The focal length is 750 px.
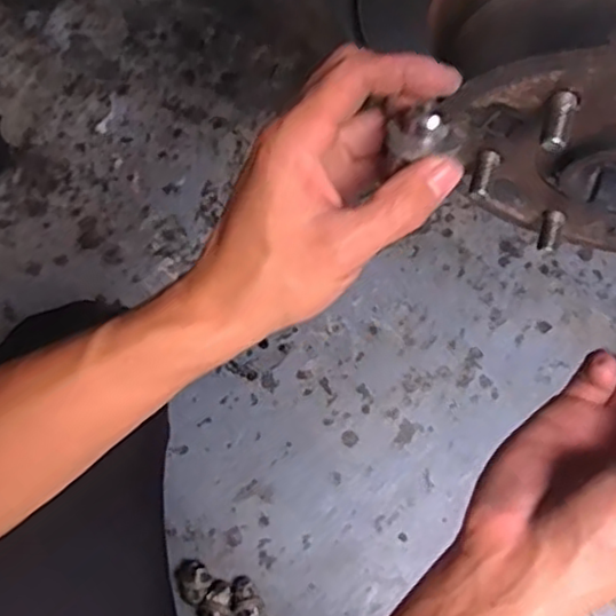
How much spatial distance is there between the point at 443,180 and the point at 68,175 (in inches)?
23.34

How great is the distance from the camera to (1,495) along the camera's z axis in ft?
1.04

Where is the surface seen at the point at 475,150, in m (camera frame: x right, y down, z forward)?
(0.086, -0.081, 0.390)

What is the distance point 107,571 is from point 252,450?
0.30 meters

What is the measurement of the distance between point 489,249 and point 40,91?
0.51 meters

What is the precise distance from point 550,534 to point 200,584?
1.509ft

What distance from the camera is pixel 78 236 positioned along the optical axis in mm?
767

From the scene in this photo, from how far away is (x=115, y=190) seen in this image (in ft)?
2.58

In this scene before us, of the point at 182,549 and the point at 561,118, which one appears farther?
the point at 182,549

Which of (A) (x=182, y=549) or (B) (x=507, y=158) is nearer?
(B) (x=507, y=158)

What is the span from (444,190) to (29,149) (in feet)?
2.05

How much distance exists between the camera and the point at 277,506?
2.344 feet

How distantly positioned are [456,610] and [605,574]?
0.06 meters

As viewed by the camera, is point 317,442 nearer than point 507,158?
No

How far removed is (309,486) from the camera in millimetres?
719

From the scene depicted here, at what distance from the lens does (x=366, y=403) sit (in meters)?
0.74

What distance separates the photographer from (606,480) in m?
0.28

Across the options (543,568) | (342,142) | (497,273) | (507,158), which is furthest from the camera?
(497,273)

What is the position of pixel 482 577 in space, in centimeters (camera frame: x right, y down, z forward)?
(6.8, 10.5, 29.6)

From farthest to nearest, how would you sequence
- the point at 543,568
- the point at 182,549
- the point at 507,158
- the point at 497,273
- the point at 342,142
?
the point at 497,273
the point at 182,549
the point at 507,158
the point at 342,142
the point at 543,568

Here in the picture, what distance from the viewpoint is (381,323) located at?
0.77 m

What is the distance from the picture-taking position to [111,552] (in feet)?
1.47

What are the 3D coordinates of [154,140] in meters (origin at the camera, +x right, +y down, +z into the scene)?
(-0.164, -0.178, 0.796)
